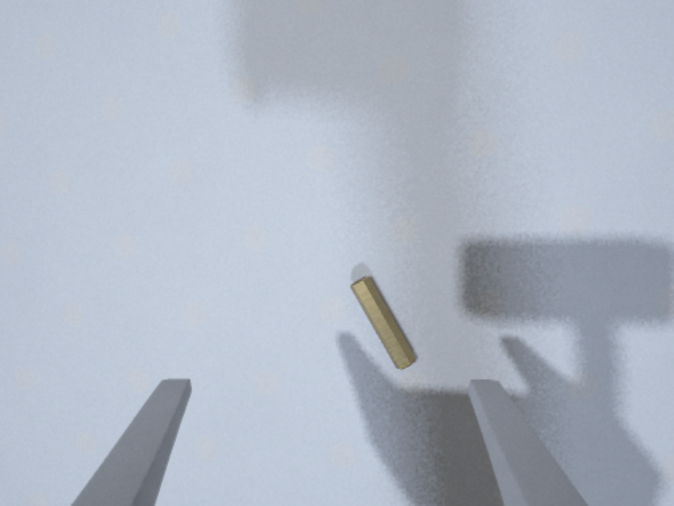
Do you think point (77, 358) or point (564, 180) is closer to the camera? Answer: Point (564, 180) is the nearer one.
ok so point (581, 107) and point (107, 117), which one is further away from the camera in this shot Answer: Point (107, 117) sits farther back.
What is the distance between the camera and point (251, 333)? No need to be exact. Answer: Roughly 8 in from the viewpoint.
